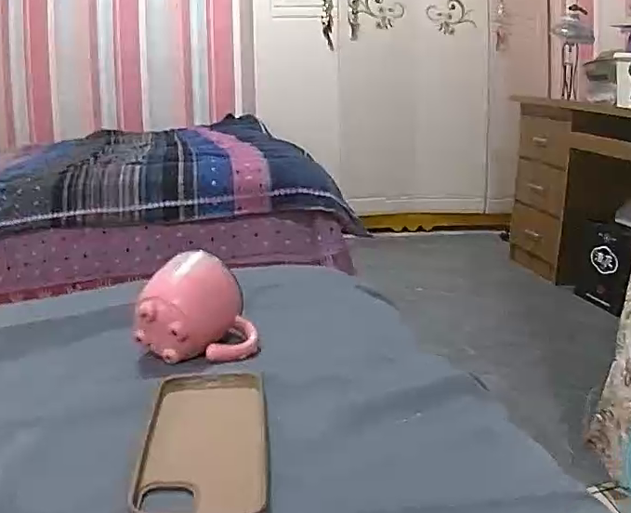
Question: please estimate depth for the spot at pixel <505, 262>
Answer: 246.0 cm.

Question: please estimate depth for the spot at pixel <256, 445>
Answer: 33.0 cm.

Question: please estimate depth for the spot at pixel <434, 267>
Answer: 237.5 cm.

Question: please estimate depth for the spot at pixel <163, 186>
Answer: 132.5 cm.

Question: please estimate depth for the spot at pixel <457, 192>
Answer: 296.2 cm.

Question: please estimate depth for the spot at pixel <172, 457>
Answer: 31.8 cm.

